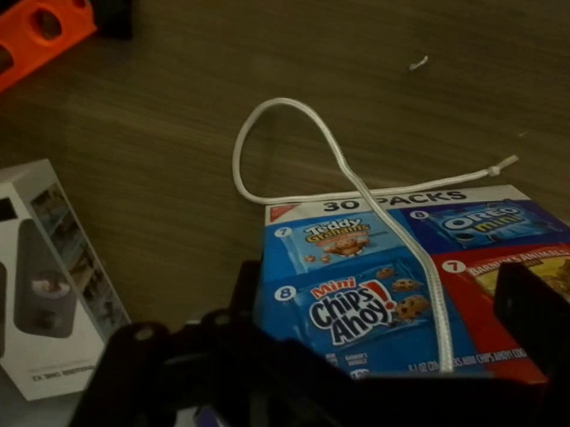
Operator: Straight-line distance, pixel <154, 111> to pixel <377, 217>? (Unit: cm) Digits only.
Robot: 21.9
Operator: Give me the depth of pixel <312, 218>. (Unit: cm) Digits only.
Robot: 38.5
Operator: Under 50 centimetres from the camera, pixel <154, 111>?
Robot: Yes
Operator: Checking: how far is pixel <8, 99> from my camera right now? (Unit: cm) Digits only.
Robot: 39.1
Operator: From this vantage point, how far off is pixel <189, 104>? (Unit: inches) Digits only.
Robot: 15.4
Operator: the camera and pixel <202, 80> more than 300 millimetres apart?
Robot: Yes
